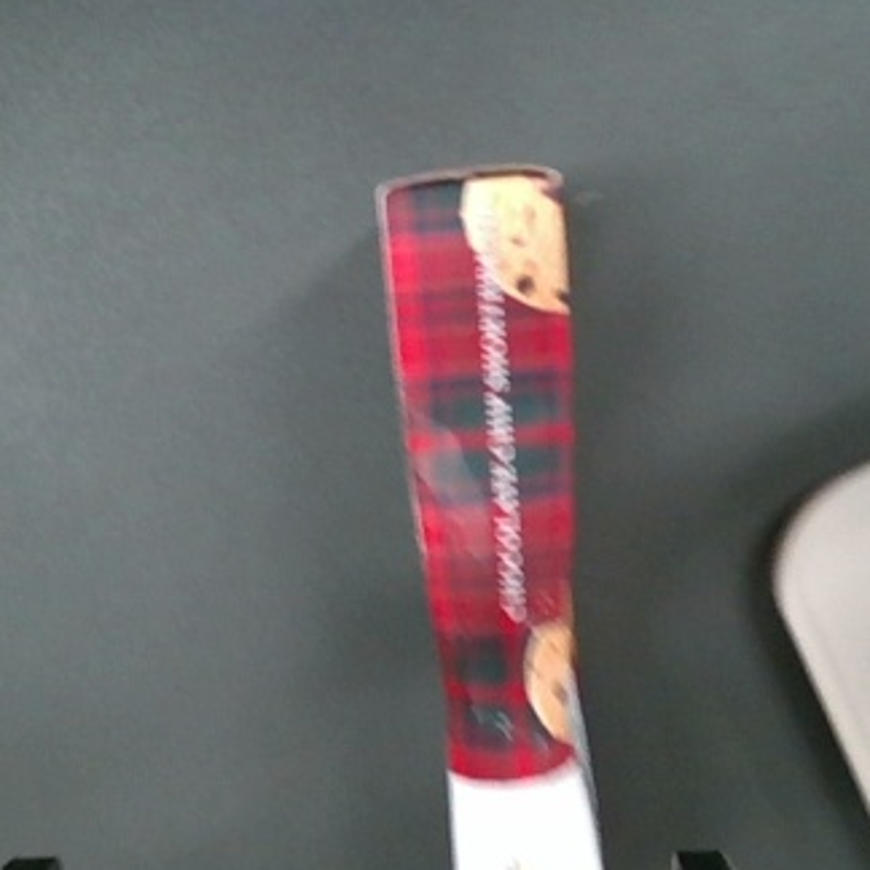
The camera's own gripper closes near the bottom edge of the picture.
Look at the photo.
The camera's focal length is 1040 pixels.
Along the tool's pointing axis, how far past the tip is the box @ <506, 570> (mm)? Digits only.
91

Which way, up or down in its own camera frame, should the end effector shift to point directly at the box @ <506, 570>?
up

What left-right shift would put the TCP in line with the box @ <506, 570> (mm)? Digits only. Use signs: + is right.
29

